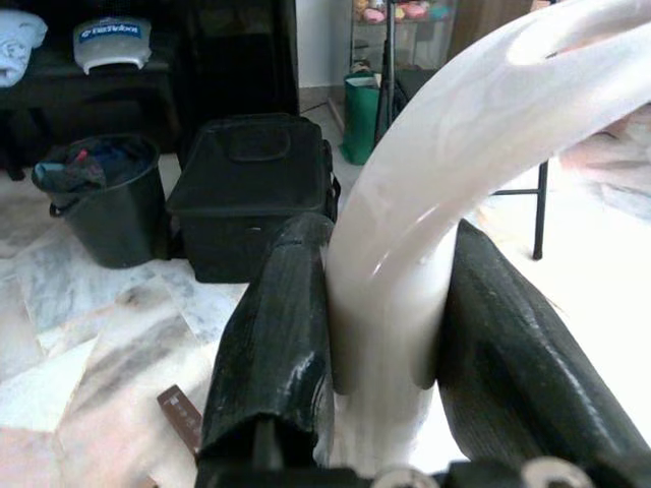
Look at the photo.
- range to the dustpan handle near (407, 264): 2.3 inches
- sensor-to-point at (111, 326) distance: 37.1 inches
- the point at (167, 297) distance from viewpoint: 39.5 inches
- depth at the point at (49, 260): 43.2 inches
- the point at (316, 167) distance to camera: 39.9 inches
- distance from camera to the point at (56, 436): 30.6 inches
- the point at (108, 391) distance from viewpoint: 32.8 inches
- depth of the point at (198, 265): 39.6 inches
